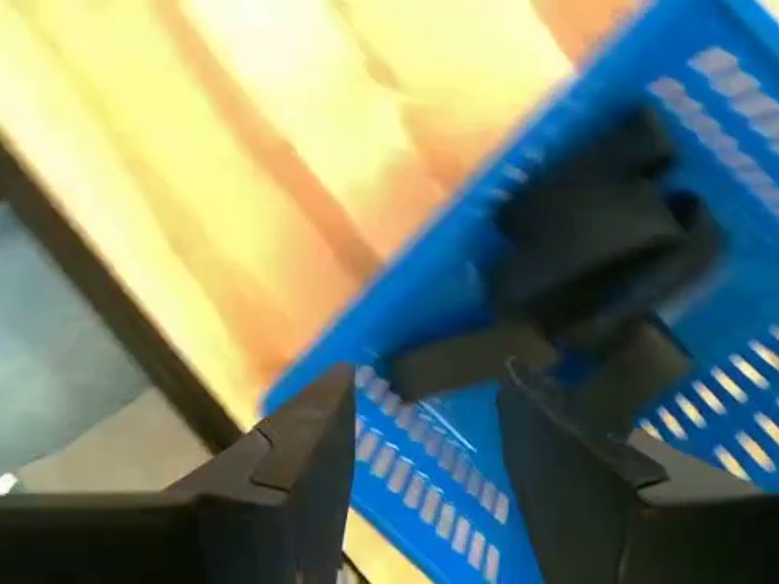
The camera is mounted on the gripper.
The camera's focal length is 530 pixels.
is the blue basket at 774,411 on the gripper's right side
yep
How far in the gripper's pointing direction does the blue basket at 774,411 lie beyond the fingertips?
29 mm
